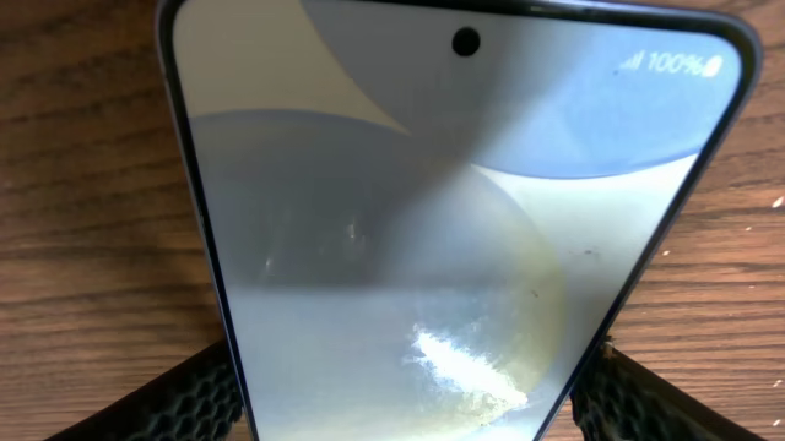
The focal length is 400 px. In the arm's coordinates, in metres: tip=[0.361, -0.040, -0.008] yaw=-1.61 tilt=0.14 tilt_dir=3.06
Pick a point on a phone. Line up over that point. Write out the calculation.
Phone: at (448, 148)
Going straight down, the gripper lands at: (389, 361)
Gap right in the image ≈ 0.009 m
Gap up in the image ≈ 0.057 m
Image right, in the arm's axes = (cos(yaw), sin(yaw)) = (cos(-1.61), sin(-1.61)) = (-0.039, -0.999)
Image up, in the arm's axes = (-sin(yaw), cos(yaw)) = (0.999, -0.039)
Move = gap right * image right + gap up * image up = 0.009 * (-0.039, -0.999) + 0.057 * (0.999, -0.039) = (0.057, -0.011) m
Target = tip + move = (0.361, -0.040) + (0.057, -0.011) = (0.418, -0.051) m
Length of the move = sqrt(0.057^2 + (-0.011)^2) = 0.058 m
Lined up before the move (within 0.02 m)? 0.058 >= 0.02, so no
